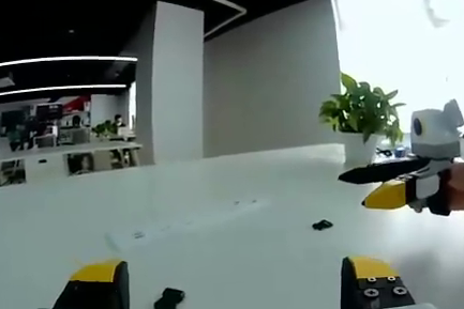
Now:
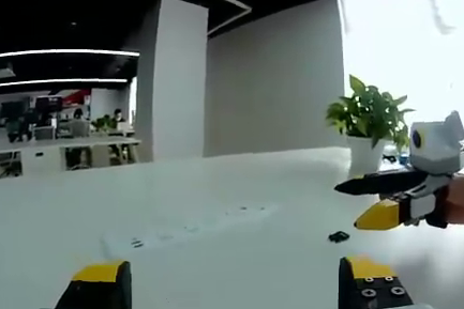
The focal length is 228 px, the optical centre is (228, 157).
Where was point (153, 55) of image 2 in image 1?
[151, 59]
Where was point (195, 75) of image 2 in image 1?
[193, 78]
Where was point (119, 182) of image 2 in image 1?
[121, 183]
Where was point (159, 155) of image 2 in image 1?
[159, 158]
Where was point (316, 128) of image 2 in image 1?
[310, 126]
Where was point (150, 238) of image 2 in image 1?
[150, 230]
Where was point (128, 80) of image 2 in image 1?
[127, 85]
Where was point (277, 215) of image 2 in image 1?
[267, 208]
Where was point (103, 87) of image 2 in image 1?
[102, 93]
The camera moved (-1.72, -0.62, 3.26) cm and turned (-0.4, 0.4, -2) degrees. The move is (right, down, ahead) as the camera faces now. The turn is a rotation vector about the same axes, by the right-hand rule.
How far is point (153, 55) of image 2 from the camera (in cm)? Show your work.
Match in image 1: (151, 59)
Lens distortion: too large to triangulate
Depth by eye ≈ 245.1 cm
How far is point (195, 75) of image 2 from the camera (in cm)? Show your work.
Match in image 1: (193, 78)
Lens distortion: too large to triangulate
Depth by eye ≈ 279.0 cm
